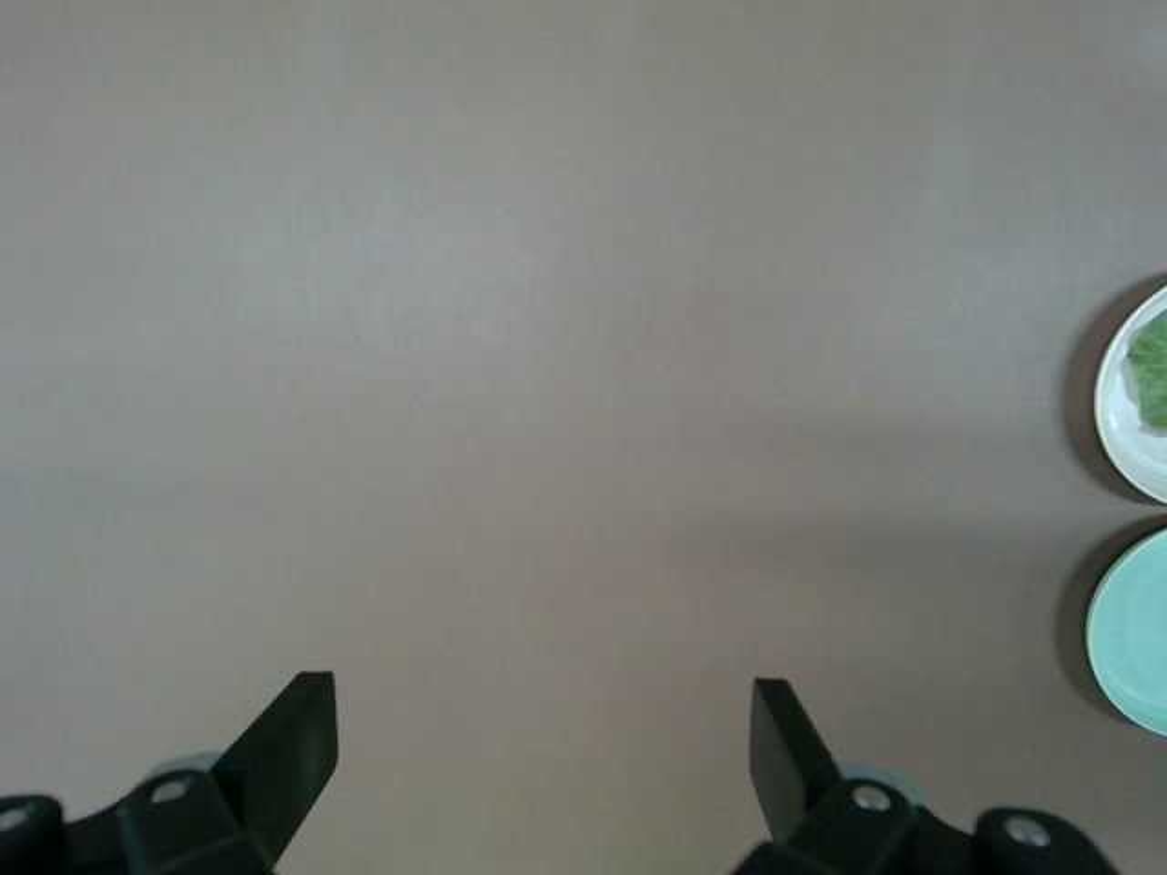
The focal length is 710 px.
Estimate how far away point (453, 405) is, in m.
0.616
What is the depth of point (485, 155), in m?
0.584
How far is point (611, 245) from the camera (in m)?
0.589
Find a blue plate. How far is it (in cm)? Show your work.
Position in the image: (1127, 609)
Edge pixels: (1126, 551), (1126, 715)
Size in the image = 715 - 551 = 164 px
True size ≈ 14.7 cm
Depth = focal length · true size / size in the image = 710 · 14.7 / 164 = 63.6 cm
